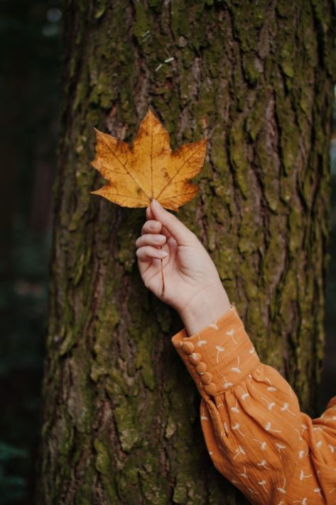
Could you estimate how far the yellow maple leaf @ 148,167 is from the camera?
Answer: 58.2 centimetres
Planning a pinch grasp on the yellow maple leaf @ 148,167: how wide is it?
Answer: 11.0 centimetres
